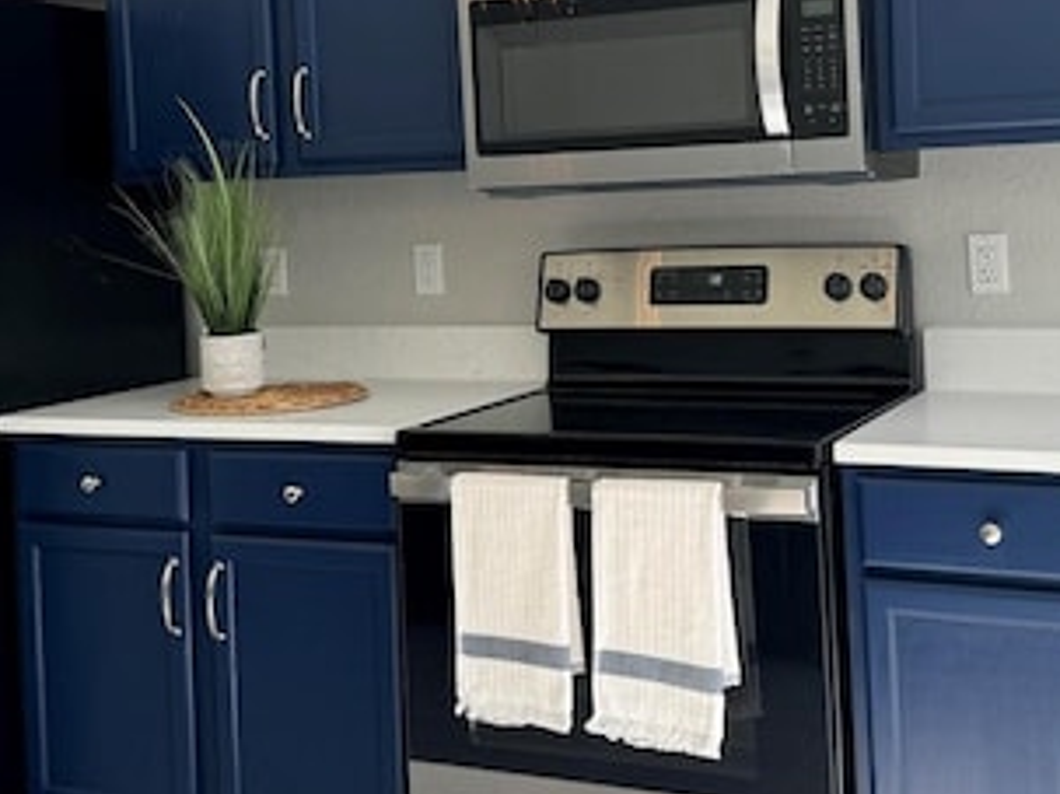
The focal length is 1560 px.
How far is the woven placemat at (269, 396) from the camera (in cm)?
302.0
